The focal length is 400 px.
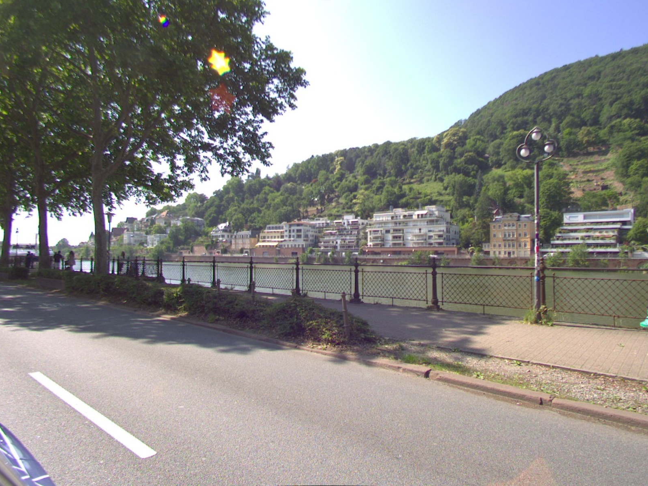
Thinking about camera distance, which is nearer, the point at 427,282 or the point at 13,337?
the point at 13,337

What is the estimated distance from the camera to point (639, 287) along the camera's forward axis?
742cm

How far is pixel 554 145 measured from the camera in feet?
26.4

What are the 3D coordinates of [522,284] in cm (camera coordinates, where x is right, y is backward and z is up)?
(436, -882, -89)

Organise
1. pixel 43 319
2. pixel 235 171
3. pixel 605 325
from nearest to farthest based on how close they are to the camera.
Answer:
pixel 605 325 → pixel 43 319 → pixel 235 171

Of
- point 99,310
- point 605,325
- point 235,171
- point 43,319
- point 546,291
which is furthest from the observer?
point 235,171

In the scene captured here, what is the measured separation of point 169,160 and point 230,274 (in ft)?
41.1

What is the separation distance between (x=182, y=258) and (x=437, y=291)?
41.2 ft

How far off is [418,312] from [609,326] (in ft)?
12.6

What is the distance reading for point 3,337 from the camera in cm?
723

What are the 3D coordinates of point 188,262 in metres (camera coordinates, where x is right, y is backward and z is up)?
(-6.06, -18.13, -0.84)

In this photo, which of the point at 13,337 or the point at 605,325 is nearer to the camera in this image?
the point at 13,337

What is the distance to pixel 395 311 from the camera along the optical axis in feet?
33.2

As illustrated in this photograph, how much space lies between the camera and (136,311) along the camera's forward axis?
36.8 feet

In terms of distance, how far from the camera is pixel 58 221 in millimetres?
51020

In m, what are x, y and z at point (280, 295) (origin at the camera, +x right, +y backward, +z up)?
(-1.54, -14.47, -1.81)

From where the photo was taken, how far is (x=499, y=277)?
923 cm

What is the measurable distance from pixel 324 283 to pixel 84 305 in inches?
295

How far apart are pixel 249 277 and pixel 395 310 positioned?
666 centimetres

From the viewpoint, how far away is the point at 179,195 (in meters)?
29.4

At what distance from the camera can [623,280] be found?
7541mm

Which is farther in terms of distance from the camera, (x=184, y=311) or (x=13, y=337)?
(x=184, y=311)

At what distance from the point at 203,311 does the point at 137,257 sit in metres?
14.2
